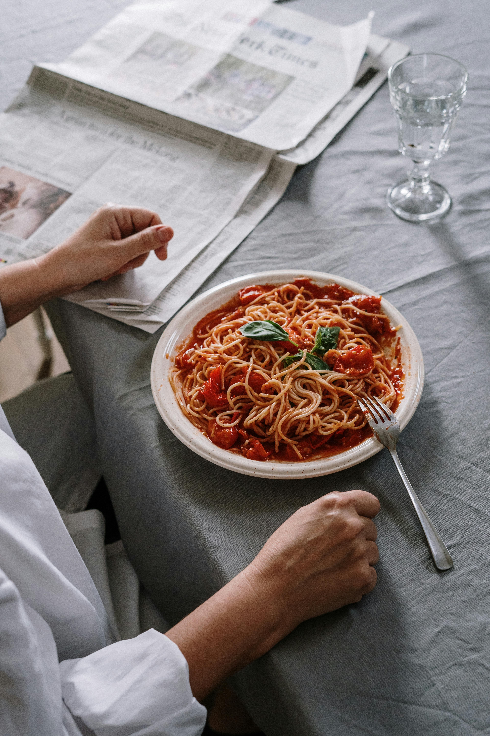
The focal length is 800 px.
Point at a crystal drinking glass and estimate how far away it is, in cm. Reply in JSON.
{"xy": [424, 129], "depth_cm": 83.7}
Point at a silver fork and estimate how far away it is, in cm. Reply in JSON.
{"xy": [389, 441], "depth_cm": 68.5}
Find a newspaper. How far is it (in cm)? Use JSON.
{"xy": [266, 190], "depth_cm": 94.1}
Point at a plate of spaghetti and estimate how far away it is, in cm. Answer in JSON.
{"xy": [285, 371], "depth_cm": 72.4}
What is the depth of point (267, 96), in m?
1.017
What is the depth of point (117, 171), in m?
0.971
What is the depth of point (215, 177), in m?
0.952
